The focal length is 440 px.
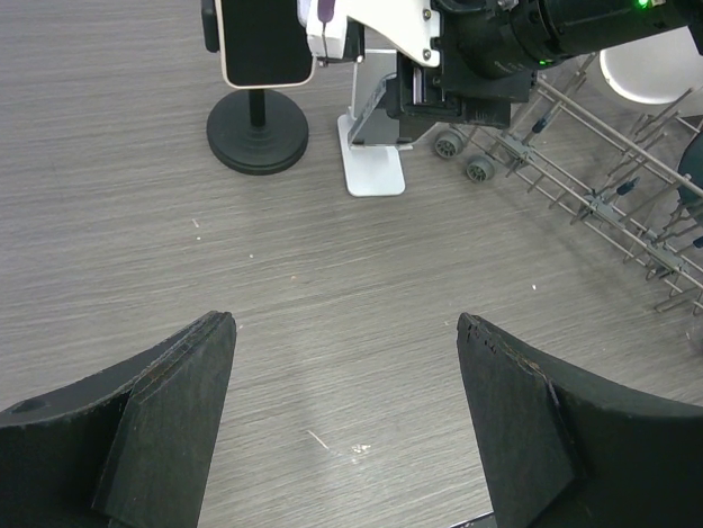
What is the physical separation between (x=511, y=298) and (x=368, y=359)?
171 millimetres

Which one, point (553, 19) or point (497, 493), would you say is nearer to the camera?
point (497, 493)

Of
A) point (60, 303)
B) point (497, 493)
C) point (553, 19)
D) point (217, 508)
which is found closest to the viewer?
point (497, 493)

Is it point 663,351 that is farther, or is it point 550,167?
point 550,167

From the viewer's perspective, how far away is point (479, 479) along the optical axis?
399 mm

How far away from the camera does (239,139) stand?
475 mm

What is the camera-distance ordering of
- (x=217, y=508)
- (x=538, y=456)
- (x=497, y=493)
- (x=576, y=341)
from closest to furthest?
(x=538, y=456), (x=497, y=493), (x=217, y=508), (x=576, y=341)

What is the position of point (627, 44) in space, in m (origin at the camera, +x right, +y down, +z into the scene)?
(0.301, -0.240, 0.476)

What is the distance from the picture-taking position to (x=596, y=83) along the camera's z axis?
0.530 metres

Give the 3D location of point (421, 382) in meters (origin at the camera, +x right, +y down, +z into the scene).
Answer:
(0.067, 0.114, 0.424)

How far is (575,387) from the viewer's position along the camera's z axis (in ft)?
0.266

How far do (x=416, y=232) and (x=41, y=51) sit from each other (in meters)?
0.473

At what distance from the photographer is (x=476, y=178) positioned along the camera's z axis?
51.6cm

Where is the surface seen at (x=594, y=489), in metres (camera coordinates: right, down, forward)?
(0.037, 0.035, 0.067)

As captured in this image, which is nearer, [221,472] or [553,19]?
[553,19]

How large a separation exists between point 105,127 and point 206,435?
0.465 m

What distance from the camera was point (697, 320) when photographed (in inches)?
19.59

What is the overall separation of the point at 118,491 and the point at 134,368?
0.026 metres

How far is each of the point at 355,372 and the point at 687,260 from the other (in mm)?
392

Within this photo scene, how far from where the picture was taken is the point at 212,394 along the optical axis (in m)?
0.123

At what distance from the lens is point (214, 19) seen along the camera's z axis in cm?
30.7

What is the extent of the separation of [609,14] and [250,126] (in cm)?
37.3

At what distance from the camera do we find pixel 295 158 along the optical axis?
0.486 metres
